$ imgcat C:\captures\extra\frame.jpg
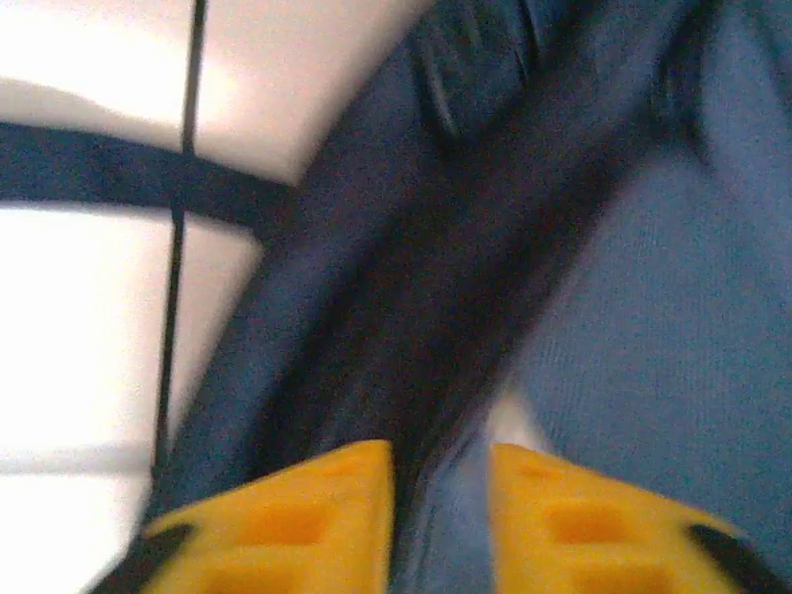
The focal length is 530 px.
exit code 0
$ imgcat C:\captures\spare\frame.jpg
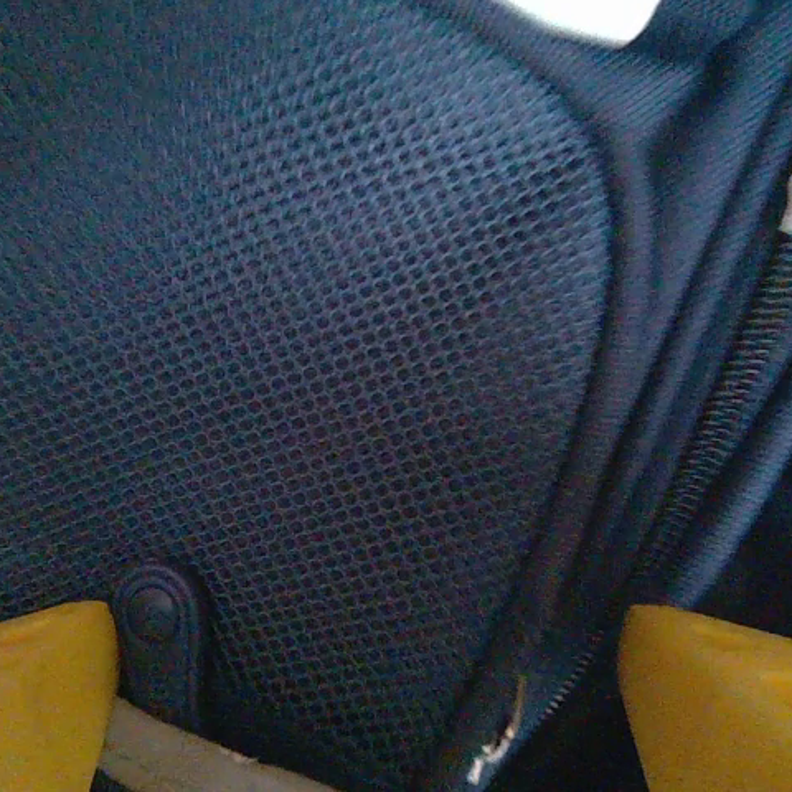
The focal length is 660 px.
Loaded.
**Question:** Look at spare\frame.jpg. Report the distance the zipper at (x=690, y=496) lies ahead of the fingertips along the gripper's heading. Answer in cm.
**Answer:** 0.9

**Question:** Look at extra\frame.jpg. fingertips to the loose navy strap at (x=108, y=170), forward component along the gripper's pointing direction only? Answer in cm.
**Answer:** 9.4

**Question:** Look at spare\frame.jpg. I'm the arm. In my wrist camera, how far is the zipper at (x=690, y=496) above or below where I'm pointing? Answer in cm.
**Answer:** up 1.9

